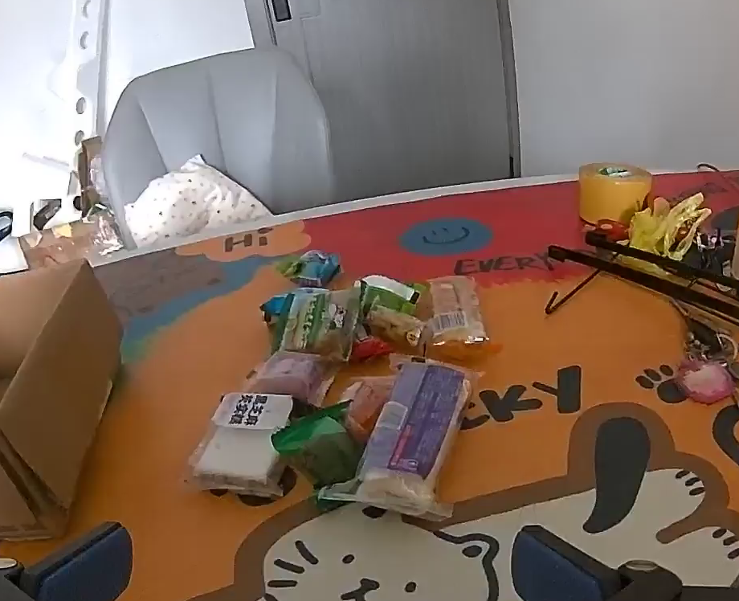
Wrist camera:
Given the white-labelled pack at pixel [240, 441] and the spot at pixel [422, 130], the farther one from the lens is the spot at pixel [422, 130].
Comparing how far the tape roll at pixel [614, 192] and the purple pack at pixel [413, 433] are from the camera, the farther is the tape roll.
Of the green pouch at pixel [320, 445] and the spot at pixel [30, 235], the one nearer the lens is the green pouch at pixel [320, 445].
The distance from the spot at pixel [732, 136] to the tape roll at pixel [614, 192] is 21.5 in.
